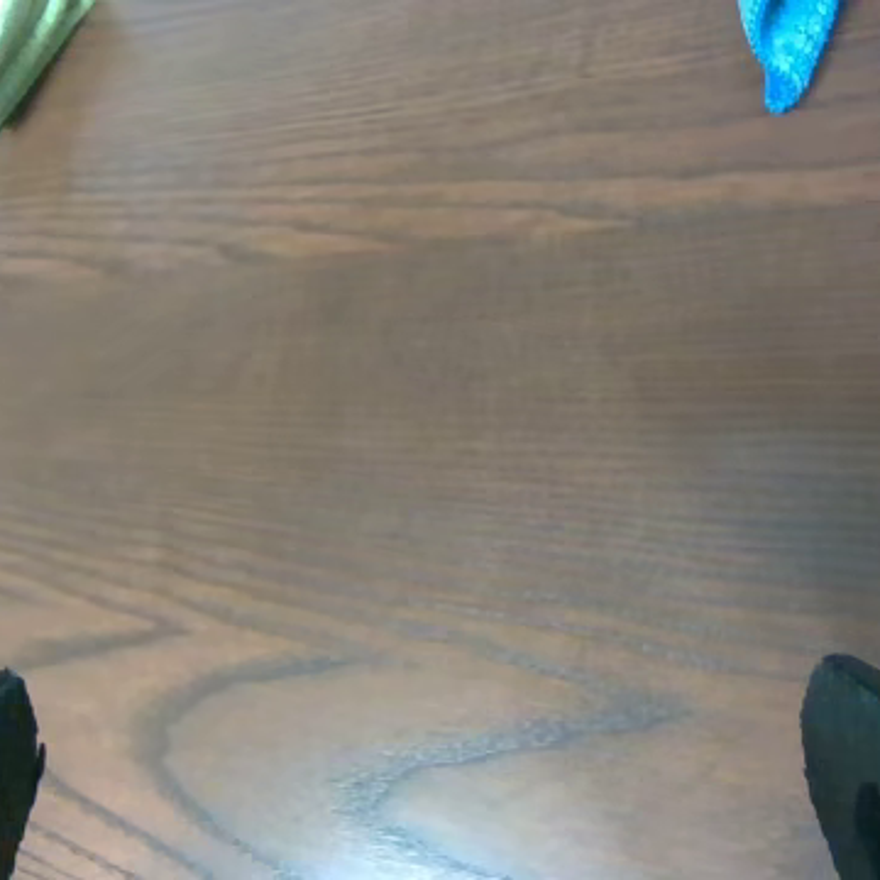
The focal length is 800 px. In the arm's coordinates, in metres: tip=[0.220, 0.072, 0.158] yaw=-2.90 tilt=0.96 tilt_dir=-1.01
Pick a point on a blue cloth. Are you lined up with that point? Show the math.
Blue cloth: pixel (795, 59)
Going straight down, the gripper lands at: (633, 789)
Error right in the image ≈ 0.092 m
Error up in the image ≈ 0.247 m
Image right, in the arm's axes = (cos(yaw), sin(yaw)) = (cos(-2.90), sin(-2.90)) = (-0.971, -0.239)
Image up, in the arm's axes = (-sin(yaw), cos(yaw)) = (0.239, -0.971)
Move = error right × image right + error up × image up = 0.092 × (-0.971, -0.239) + 0.247 × (0.239, -0.971) = (-0.030, -0.262) m
Target = tip + move = (0.220, 0.072) + (-0.030, -0.262) = (0.190, -0.190) m
Distance to move = √((-0.030)² + (-0.262)²) = 0.264 m
Lined up (within 0.02 m)? 0.264 ≥ 0.02, so no
